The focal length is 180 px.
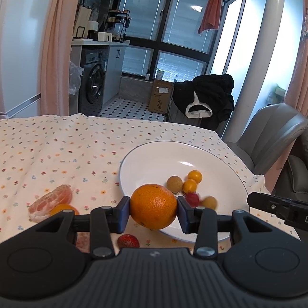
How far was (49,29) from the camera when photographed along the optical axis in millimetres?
703

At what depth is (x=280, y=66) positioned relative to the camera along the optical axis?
2.917 feet

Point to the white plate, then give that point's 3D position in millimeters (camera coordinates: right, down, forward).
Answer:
(156, 161), at (4, 13, 305)

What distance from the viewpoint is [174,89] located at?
44.29 inches

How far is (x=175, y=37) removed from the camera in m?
2.191

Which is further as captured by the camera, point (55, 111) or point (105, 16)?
point (105, 16)

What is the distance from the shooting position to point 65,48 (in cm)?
88.7

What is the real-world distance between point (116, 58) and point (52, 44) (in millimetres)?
1411

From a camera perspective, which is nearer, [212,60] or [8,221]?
[8,221]

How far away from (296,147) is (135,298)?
149.0 centimetres

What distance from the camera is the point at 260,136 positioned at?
3.341 feet

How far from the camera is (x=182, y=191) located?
0.261 meters

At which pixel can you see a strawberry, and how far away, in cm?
[128, 240], 17.4 cm

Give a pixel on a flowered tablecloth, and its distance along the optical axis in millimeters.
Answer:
[37,152], 279 millimeters

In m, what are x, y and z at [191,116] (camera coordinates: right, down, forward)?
(0.247, -0.245, 1.131)

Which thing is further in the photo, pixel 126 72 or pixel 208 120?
pixel 126 72

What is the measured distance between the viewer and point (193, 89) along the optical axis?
42.86 inches

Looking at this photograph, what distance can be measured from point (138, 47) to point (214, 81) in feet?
5.918

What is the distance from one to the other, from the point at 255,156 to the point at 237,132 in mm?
257

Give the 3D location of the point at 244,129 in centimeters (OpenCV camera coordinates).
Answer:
(65.9, -18.2, 116.2)
